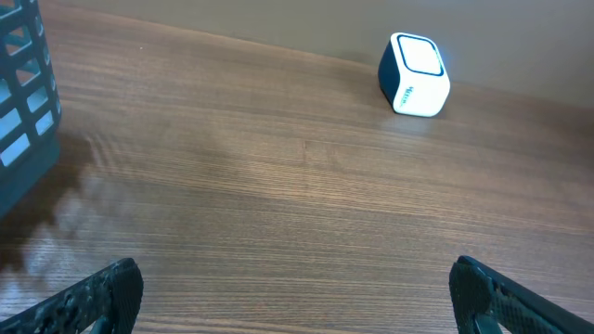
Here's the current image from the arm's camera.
Operator: In the wrist cam, what up/down offset separates the end effector's pointing axis from the grey plastic basket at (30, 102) (millimeters)?
Robot: up: 20
Operator: If the hand keeps moving straight where it points, how far until the fingertips are level with the grey plastic basket (millimeters)?
Robot: 143
Operator: How far laterally do the gripper fingers have to travel to be aligned with the grey plastic basket (millimeters)?
Robot: left: 193
